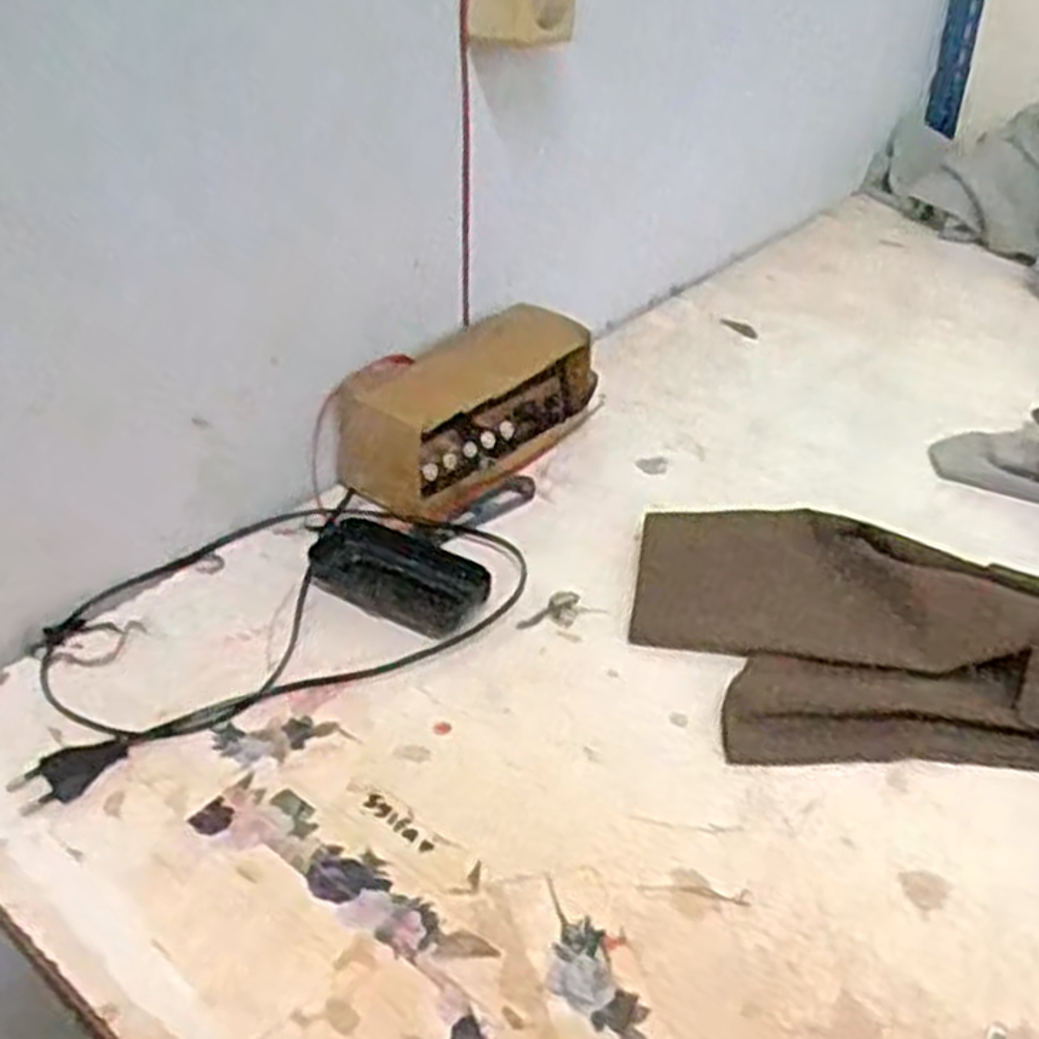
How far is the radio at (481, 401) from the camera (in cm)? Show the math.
Edges: (336, 472), (592, 365)
Real span: about 18.9 cm
Span in the image = sqrt((592 - 336)^2 + (472 - 365)^2) = 277 px
Focal length: about 1110 px
Distance from the camera = focal length * real span / span in the image = 1110 * 18.9 / 277 = 75.7 cm
